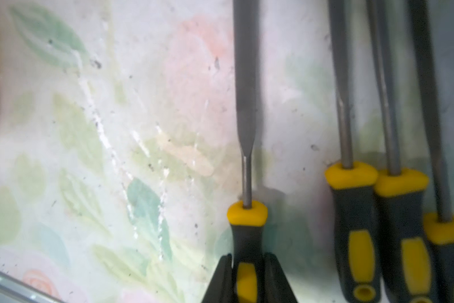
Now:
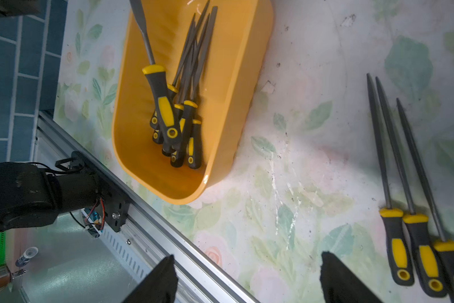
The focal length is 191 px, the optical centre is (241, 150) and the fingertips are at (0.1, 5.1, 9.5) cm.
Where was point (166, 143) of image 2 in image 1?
out of view
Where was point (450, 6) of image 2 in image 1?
out of view
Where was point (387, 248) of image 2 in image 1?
[336, 243]
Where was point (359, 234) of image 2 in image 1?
[286, 220]
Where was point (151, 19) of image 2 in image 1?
out of view
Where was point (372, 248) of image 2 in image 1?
[308, 242]
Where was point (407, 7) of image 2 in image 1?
out of view
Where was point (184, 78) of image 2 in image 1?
out of view
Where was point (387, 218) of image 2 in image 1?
[343, 190]
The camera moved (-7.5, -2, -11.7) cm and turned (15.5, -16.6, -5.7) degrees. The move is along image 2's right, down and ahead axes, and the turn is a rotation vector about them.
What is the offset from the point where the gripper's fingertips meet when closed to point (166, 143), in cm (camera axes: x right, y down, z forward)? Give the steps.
Match in image 1: out of view, so can't triangulate
Estimated depth ≈ 24.9 cm
Right of the camera = (x − centre x) × depth / focal length = (166 − 241) × 24.9 / 191 = -9.8 cm
Down from the camera = (y − centre y) × depth / focal length = (143 − 150) × 24.9 / 191 = -0.9 cm
From the fingertips = (right, down, depth) − fingertips = (-9.8, -0.9, 24.9) − (0.1, 5.1, 9.5) = (-9.9, -6.0, 15.4) cm
If I closed now, would that point be between the fingertips? no
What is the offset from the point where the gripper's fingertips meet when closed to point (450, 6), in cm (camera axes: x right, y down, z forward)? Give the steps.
Match in image 1: out of view, so can't triangulate
Estimated depth ≈ 15.3 cm
Right of the camera ≈ 16.8 cm
Down from the camera ≈ -10.9 cm
From the fingertips = (right, down, depth) − fingertips = (16.8, -10.9, 15.3) − (0.1, 5.1, 9.5) = (16.7, -16.0, 5.8) cm
If I closed now, would that point be between the fingertips? no
